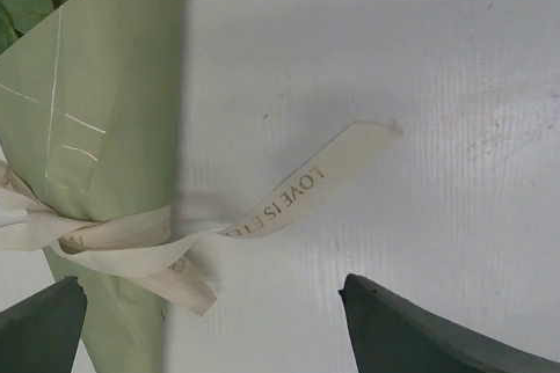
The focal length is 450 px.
Operator: The cream ribbon — how far ahead of the fingertips along the approach axis in metres? Tell me briefly.
Robot: 0.100 m more.
Operator: what sideways move puts the gripper in line with the cream ribbon in metres? Tell me briefly.
Robot: Best guess: 0.058 m to the left.
